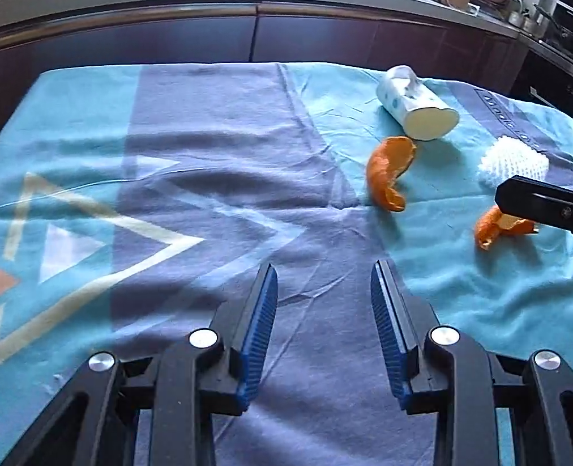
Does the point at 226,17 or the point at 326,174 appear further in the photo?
the point at 226,17

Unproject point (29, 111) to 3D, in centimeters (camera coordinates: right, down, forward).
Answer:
(-24.6, -9.9, 24.7)

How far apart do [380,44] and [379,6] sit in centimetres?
10.8

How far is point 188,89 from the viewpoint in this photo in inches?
12.43

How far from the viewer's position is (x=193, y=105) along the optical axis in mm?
297

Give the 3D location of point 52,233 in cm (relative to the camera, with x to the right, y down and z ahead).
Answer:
(-14.4, 0.6, 17.9)

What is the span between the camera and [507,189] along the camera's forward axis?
0.150 m

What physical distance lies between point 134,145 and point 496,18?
6.008 feet

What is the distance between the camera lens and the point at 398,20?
73.1 centimetres

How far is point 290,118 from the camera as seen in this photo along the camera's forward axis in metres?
0.313

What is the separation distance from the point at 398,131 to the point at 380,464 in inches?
12.04

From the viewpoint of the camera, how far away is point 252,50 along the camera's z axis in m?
0.589

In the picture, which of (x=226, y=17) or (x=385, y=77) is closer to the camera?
(x=385, y=77)

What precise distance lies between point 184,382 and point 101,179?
190 millimetres

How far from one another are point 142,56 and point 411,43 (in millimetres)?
723

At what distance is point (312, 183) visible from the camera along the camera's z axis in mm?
255

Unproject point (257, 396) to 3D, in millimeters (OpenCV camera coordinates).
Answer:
(-14, 75, 147)

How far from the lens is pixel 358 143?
30.7cm

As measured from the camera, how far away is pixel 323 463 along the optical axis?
0.423 feet

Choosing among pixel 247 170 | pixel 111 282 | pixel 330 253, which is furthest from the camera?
pixel 247 170

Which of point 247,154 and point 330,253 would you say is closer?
point 330,253

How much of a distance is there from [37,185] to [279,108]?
23.0cm

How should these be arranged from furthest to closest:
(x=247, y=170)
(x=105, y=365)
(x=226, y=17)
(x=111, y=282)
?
(x=226, y=17) > (x=247, y=170) > (x=111, y=282) > (x=105, y=365)
